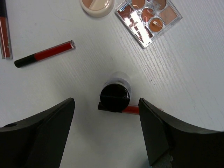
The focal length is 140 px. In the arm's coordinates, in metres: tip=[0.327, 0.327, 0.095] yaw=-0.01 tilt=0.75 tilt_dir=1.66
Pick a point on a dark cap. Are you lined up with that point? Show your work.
Dark cap: at (115, 94)
Where the gripper would land if lowered straight down: (106, 101)
Offset right in the picture ~ 0.011 m
Offset up in the picture ~ 0.011 m
Picture right, in the arm's axes = (cos(yaw), sin(yaw)) = (cos(-0.01), sin(-0.01)) = (1.000, -0.010)
Picture up, in the arm's axes = (-sin(yaw), cos(yaw)) = (0.010, 1.000)
Move = offset right * picture right + offset up * picture up = 0.011 * (1.000, -0.010) + 0.011 * (0.010, 1.000) = (0.011, 0.011) m
Target = tip + move = (0.327, 0.327) + (0.011, 0.011) = (0.338, 0.338) m
Length of the move = sqrt(0.011**2 + 0.011**2) = 0.016 m
Lined up (within 0.02 m)? 0.016 < 0.02, so yes
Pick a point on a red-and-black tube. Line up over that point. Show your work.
Red-and-black tube: at (132, 109)
Where the gripper would land if lowered straight down: (106, 101)
Offset right in the picture ~ 0.031 m
Offset up in the picture ~ -0.030 m
Picture right, in the arm's axes = (cos(yaw), sin(yaw)) = (cos(-0.01), sin(-0.01)) = (1.000, -0.010)
Picture up, in the arm's axes = (-sin(yaw), cos(yaw)) = (0.010, 1.000)
Move = offset right * picture right + offset up * picture up = 0.031 * (1.000, -0.010) + (-0.030) * (0.010, 1.000) = (0.031, -0.030) m
Target = tip + move = (0.327, 0.327) + (0.031, -0.030) = (0.358, 0.297) m
Length of the move = sqrt(0.031**2 + (-0.030)**2) = 0.043 m
Lined up to begin with (within 0.02 m)? 0.043 >= 0.02, so no
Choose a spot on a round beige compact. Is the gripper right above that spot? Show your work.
Round beige compact: at (97, 5)
Where the gripper would land if lowered straight down: (106, 101)
Offset right in the picture ~ -0.020 m
Offset up in the picture ~ 0.122 m
Picture right, in the arm's axes = (cos(yaw), sin(yaw)) = (cos(-0.01), sin(-0.01)) = (1.000, -0.010)
Picture up, in the arm's axes = (-sin(yaw), cos(yaw)) = (0.010, 1.000)
Move = offset right * picture right + offset up * picture up = -0.020 * (1.000, -0.010) + 0.122 * (0.010, 1.000) = (-0.019, 0.122) m
Target = tip + move = (0.327, 0.327) + (-0.019, 0.122) = (0.308, 0.449) m
Length of the move = sqrt((-0.019)**2 + 0.122**2) = 0.123 m
Lined up (within 0.02 m)? 0.123 >= 0.02, so no
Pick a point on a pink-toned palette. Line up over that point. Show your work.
Pink-toned palette: at (148, 19)
Where the gripper would land if lowered straight down: (106, 101)
Offset right in the picture ~ 0.052 m
Offset up in the picture ~ 0.106 m
Picture right, in the arm's axes = (cos(yaw), sin(yaw)) = (cos(-0.01), sin(-0.01)) = (1.000, -0.010)
Picture up, in the arm's axes = (-sin(yaw), cos(yaw)) = (0.010, 1.000)
Move = offset right * picture right + offset up * picture up = 0.052 * (1.000, -0.010) + 0.106 * (0.010, 1.000) = (0.053, 0.105) m
Target = tip + move = (0.327, 0.327) + (0.053, 0.105) = (0.380, 0.432) m
Length of the move = sqrt(0.053**2 + 0.105**2) = 0.118 m
Lined up to begin with (within 0.02 m)? 0.118 >= 0.02, so no
